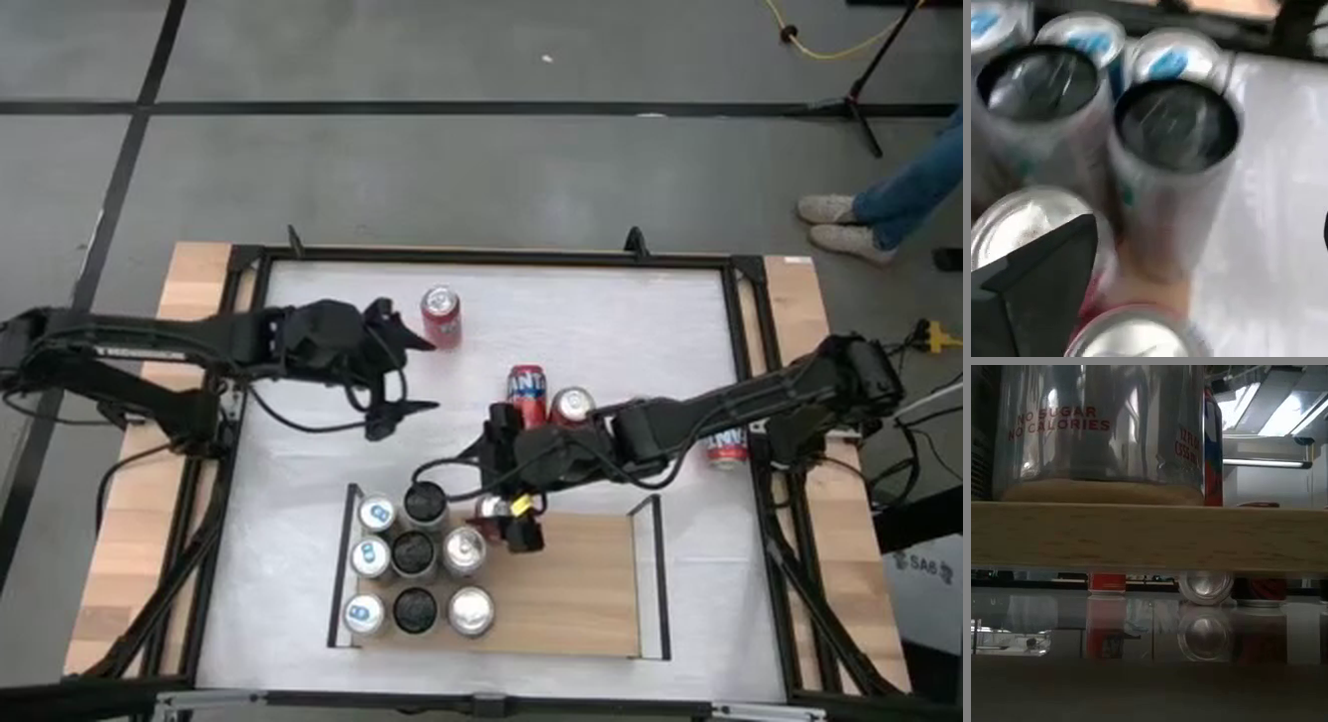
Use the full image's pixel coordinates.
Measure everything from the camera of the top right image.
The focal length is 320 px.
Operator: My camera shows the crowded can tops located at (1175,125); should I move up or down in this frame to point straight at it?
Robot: up
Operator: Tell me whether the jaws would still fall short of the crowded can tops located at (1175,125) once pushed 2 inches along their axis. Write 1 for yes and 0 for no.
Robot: 0
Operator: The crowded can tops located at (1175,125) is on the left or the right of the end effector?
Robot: left
